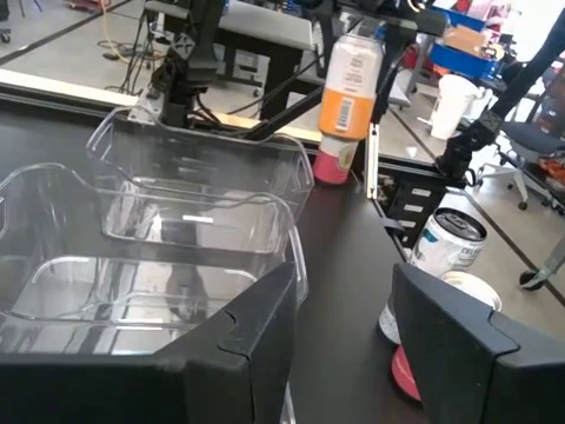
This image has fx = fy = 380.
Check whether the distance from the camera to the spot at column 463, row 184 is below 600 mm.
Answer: No.
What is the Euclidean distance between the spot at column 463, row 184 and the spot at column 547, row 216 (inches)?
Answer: Roughly 114 in.
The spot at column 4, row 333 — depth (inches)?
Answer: Roughly 14 in.
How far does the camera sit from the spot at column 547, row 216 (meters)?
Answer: Roughly 3.09 m.
